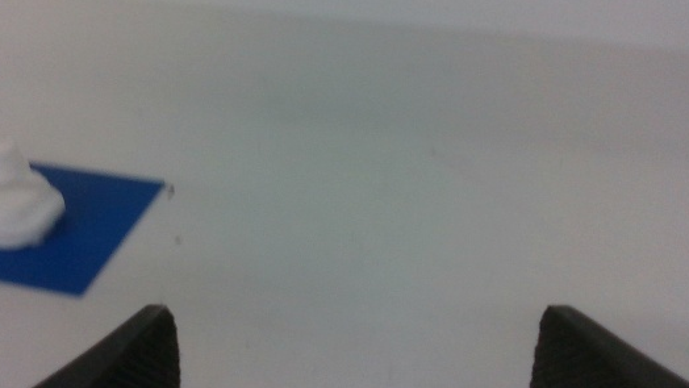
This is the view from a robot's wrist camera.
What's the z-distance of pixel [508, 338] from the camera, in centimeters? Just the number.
29.2
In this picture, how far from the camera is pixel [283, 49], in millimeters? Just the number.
575
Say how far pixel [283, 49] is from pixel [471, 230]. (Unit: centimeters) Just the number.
30.4
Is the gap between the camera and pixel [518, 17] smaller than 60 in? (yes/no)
Yes
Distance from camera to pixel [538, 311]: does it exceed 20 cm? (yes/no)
Yes
